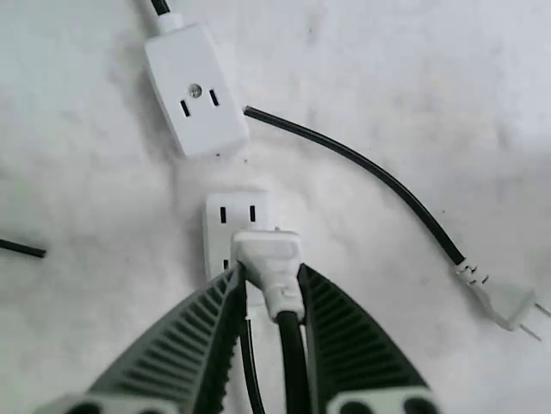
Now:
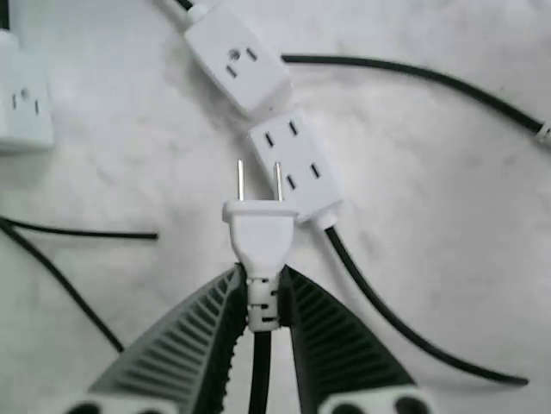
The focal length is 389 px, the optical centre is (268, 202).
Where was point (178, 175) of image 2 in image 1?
[91, 194]
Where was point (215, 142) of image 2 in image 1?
[145, 171]
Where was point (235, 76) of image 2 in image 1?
[188, 115]
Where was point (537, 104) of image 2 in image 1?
[469, 237]
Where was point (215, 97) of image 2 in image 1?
[160, 124]
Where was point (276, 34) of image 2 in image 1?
[250, 77]
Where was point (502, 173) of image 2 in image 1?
[415, 291]
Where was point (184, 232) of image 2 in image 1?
[79, 258]
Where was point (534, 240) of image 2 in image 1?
[421, 359]
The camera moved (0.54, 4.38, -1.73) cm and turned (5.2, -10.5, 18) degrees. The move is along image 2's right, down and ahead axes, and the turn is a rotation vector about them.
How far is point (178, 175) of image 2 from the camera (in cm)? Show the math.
Same point in image 1: (91, 194)
Lens distortion: small
Without the rotation = (91, 194) rotated by (-5.2, 10.5, -18) degrees = (180, 270)
Shift in y = 270 - 175 = 95 px
Pixels from centre = 270 - 202 = 68 px
Depth = (focal length * move down - pixels from centre * move ahead) / shift = (389 * 4.38 - 68 * (-1.73)) / 95 = (1703.82 - (-117.64)) / 95 = 1821.46 / 95 = 19.2 cm
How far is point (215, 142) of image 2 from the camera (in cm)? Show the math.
Same point in image 1: (145, 171)
Lens distortion: small
Without the rotation = (145, 171) rotated by (-5.2, 10.5, -18) degrees = (221, 234)
Shift in y = 234 - 142 = 92 px
Pixels from centre = 234 - 202 = 32 px
Depth = (focal length * move down - pixels from centre * move ahead) / shift = (389 * 4.38 - 32 * (-1.73)) / 92 = (1703.82 - (-55.36)) / 92 = 1759.18 / 92 = 19.1 cm
